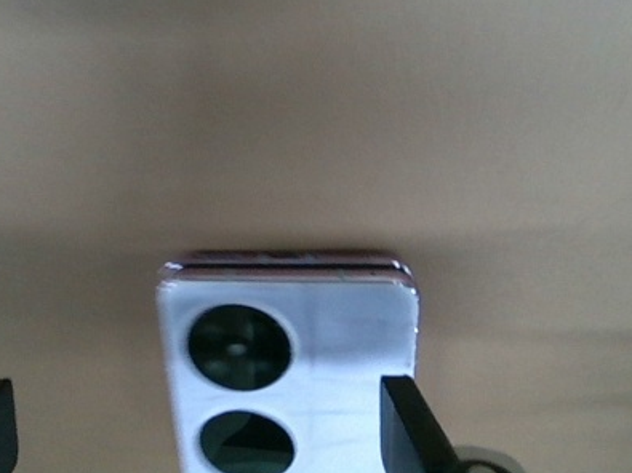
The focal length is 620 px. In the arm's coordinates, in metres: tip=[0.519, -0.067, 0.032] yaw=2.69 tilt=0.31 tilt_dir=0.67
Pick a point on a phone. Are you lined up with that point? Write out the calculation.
Phone: pixel (284, 339)
Spot straight below the gripper: (212, 333)
Gap right in the image ~ 0.021 m
Gap up in the image ~ -0.001 m
Image right, in the arm's axes = (cos(yaw), sin(yaw)) = (cos(2.69), sin(2.69)) = (-0.900, 0.436)
Image up, in the arm's axes = (-sin(yaw), cos(yaw)) = (-0.436, -0.900)
Move = gap right * image right + gap up * image up = 0.021 * (-0.900, 0.436) + (-0.001) * (-0.436, -0.900) = (-0.018, 0.010) m
Target = tip + move = (0.519, -0.067) + (-0.018, 0.010) = (0.501, -0.057) m
Length of the move = sqrt((-0.018)**2 + 0.010**2) = 0.021 m
Lined up (within 0.02 m)? 0.021 >= 0.02, so no
